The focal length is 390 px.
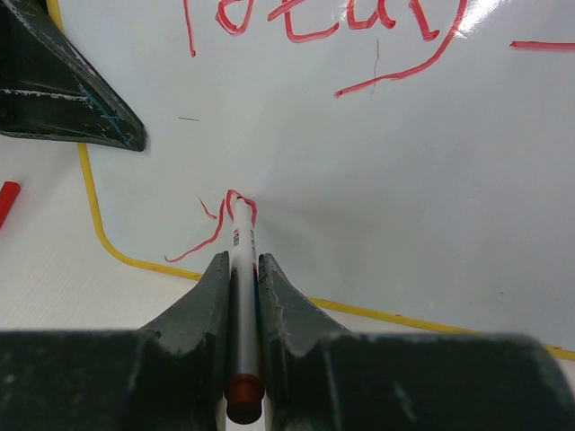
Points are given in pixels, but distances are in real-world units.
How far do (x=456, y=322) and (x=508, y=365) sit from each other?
0.221 metres

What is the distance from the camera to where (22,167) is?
12.43 inches

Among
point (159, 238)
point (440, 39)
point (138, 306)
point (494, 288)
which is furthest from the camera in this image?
point (138, 306)

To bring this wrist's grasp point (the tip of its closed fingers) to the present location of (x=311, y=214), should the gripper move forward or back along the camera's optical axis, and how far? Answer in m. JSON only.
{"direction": "forward", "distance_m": 0.069}

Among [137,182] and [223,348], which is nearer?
[223,348]

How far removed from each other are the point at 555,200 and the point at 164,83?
0.641ft

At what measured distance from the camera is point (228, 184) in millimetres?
217

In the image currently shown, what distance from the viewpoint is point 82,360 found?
0.101ft

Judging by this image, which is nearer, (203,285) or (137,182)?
(203,285)

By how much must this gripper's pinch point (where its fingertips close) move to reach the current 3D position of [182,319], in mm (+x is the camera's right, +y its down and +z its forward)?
(-6, 5, -67)

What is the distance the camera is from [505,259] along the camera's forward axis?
21.0 cm

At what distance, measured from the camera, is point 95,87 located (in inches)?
7.54

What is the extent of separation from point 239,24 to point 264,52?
16 mm

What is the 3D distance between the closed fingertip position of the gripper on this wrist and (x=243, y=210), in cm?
5.8

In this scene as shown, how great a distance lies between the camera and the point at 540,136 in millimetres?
177

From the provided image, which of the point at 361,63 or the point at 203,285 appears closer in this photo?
the point at 203,285

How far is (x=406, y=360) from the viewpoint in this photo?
0.034 m

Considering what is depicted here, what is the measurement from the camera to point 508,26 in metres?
0.156

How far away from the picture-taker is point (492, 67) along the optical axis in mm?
166

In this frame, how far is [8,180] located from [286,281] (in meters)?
0.315

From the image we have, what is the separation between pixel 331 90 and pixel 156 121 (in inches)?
3.71

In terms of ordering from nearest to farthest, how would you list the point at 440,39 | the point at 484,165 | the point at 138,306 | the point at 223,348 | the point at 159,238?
the point at 223,348, the point at 440,39, the point at 484,165, the point at 159,238, the point at 138,306

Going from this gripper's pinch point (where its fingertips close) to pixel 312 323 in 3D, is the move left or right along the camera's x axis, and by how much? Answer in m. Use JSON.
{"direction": "right", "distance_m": 0.022}

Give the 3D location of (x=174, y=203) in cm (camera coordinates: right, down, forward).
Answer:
(-6.9, -0.7, 23.0)

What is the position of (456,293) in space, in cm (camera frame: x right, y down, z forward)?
(9.3, 4.3, 22.5)

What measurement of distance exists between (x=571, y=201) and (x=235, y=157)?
0.160 meters

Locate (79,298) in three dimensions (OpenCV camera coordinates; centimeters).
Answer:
(-15.2, 6.1, 26.9)
